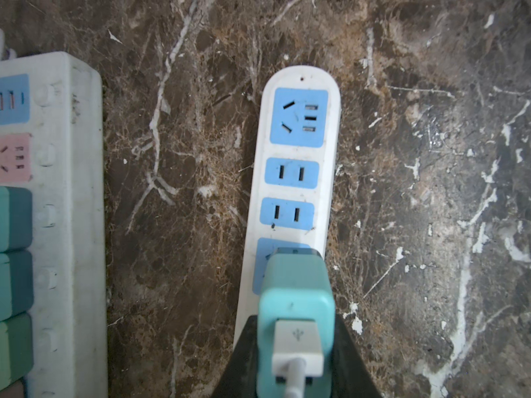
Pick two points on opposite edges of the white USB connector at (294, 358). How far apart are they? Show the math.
Actual span: about 1.3 cm
Edge pixels: (271, 358), (323, 360)
Apparent span = sqrt((323 - 271)^2 + (360 - 358)^2) = 52 px
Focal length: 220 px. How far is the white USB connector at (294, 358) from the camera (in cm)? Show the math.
Distance = focal length * actual span / apparent span = 220 * 1.3 / 52 = 5.5 cm
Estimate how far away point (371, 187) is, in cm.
16.0
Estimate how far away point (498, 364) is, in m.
0.147
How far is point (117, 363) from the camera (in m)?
0.184
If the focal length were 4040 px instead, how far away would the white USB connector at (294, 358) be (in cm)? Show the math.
Distance = focal length * actual span / apparent span = 4040 * 1.3 / 52 = 101.0 cm
